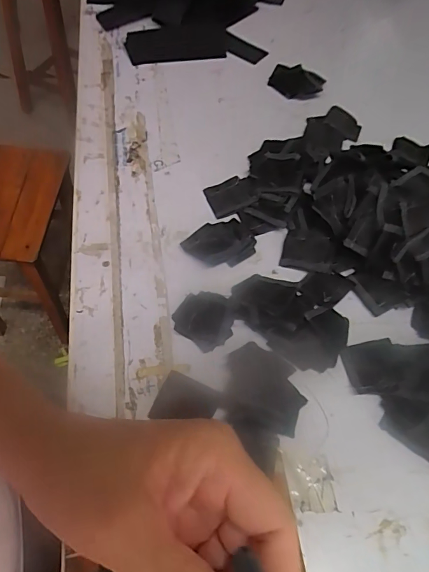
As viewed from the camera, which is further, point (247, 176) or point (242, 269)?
point (247, 176)

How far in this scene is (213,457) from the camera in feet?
0.462

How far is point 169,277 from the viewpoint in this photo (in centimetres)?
43.2

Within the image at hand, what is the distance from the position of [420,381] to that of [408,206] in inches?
6.80

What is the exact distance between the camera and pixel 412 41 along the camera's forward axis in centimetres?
80.2

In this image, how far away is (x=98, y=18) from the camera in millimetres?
697

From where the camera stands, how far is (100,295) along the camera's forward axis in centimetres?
41.0

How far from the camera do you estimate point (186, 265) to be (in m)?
0.441

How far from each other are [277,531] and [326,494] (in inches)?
9.11

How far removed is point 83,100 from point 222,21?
29.9 cm

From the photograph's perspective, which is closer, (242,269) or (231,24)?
(242,269)

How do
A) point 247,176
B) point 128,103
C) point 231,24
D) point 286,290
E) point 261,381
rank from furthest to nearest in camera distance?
point 231,24 → point 128,103 → point 247,176 → point 286,290 → point 261,381

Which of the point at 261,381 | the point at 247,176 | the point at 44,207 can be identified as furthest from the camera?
the point at 44,207

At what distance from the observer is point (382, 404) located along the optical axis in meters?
0.386

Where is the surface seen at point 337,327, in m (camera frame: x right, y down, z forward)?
(0.123, 0.043, 0.417)

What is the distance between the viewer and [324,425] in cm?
36.9

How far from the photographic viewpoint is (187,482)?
5.40 inches

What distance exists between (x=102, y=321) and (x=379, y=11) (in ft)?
2.601

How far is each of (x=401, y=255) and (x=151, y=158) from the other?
319 mm

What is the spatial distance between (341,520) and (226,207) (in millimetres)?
340

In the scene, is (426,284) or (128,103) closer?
(426,284)

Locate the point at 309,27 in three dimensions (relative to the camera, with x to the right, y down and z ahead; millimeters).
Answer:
(165, -457, 770)

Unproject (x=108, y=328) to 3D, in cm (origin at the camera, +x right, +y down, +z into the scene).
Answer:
(-10.7, 4.3, 39.3)
